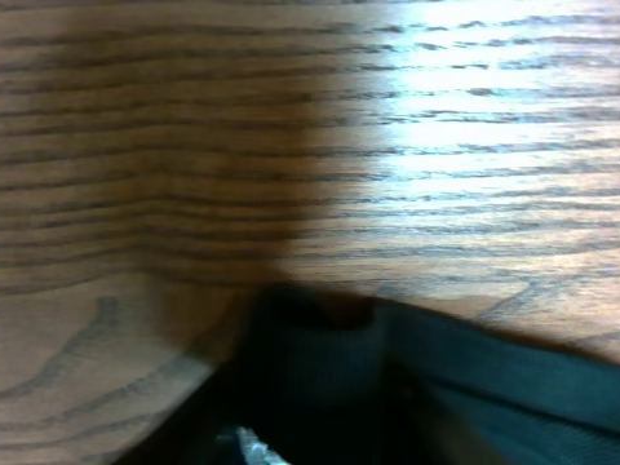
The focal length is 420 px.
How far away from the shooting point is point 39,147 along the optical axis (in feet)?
0.271

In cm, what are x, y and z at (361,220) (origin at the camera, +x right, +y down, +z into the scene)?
(1.1, -0.3, 8.7)

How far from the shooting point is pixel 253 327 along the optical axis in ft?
0.304

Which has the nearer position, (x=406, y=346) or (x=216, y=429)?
(x=216, y=429)

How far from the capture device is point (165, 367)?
9.8 cm

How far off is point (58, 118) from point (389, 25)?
65mm

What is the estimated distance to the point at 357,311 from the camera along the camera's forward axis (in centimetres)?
9.3

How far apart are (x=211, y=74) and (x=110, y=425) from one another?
0.087 m

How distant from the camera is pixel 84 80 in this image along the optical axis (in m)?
0.079

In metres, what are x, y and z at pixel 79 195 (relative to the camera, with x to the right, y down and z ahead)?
(-0.047, -0.007, 0.085)

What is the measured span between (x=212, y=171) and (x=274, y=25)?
0.097 feet

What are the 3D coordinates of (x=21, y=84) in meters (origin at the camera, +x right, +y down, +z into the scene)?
(-0.054, -0.028, 0.079)

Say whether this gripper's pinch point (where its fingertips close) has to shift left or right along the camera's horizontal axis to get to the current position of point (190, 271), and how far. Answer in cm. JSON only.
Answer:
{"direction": "left", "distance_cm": 2.6}

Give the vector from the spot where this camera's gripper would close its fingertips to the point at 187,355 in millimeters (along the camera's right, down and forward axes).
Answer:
(-29, -6, 2)

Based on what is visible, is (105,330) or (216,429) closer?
(216,429)

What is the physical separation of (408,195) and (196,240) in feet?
0.147

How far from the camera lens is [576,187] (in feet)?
0.277

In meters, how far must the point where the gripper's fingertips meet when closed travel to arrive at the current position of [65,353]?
0.058

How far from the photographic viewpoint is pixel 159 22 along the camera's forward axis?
76 mm

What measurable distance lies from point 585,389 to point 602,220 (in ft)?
0.130

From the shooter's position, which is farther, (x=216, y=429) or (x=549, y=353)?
(x=549, y=353)

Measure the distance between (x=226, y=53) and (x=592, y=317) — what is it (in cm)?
9.7

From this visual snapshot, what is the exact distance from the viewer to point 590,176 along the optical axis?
0.275ft

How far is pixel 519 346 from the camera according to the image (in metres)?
0.093
